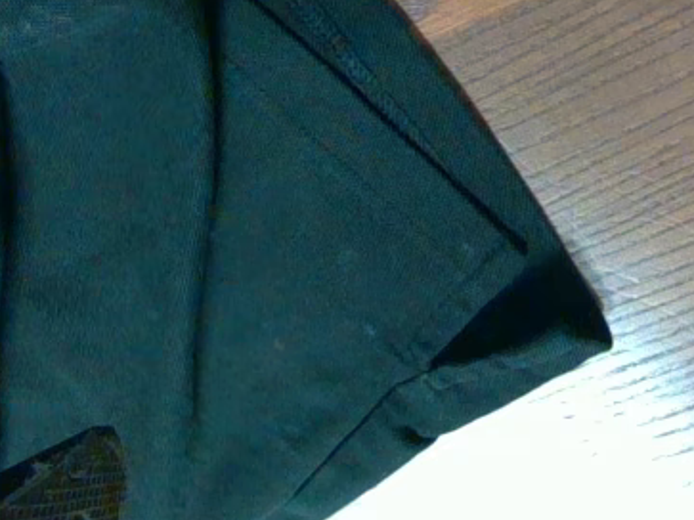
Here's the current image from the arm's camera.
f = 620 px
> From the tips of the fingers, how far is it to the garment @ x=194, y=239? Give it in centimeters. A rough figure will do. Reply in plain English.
Estimated at 12cm.
